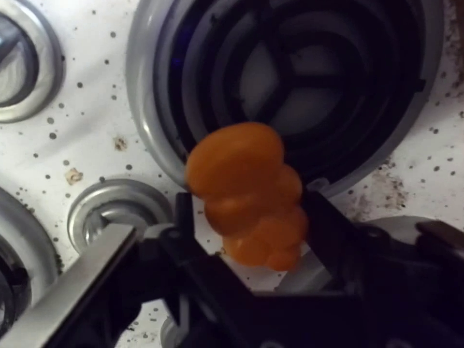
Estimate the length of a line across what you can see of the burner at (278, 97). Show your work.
True size ≈ 13.5 cm
Edge pixels: (130, 97), (425, 97)
Size in pixels = 425 - 130 = 295 px
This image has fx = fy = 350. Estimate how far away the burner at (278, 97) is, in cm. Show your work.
Depth = focal length · true size / size in pixels = 350 · 13.5 / 295 = 16.0 cm
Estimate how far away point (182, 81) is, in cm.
15.7
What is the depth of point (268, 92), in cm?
16.7
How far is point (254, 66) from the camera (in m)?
0.162
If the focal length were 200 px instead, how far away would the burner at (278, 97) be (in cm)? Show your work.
Depth = focal length · true size / size in pixels = 200 · 13.5 / 295 = 9.2 cm
